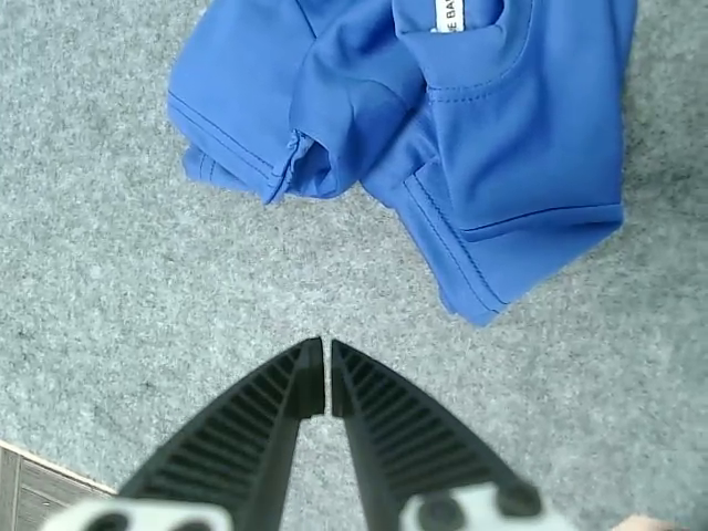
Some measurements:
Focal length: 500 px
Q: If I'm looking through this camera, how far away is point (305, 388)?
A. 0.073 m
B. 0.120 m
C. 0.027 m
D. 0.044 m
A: B. 0.120 m
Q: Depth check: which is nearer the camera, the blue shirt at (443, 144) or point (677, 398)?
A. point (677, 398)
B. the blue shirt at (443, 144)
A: B. the blue shirt at (443, 144)
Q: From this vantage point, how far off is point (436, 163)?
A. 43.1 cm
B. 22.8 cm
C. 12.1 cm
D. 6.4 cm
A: B. 22.8 cm
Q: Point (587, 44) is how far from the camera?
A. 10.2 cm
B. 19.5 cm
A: B. 19.5 cm
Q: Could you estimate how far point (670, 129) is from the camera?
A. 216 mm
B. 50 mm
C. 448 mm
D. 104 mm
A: A. 216 mm
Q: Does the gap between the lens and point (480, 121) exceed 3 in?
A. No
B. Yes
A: B. Yes
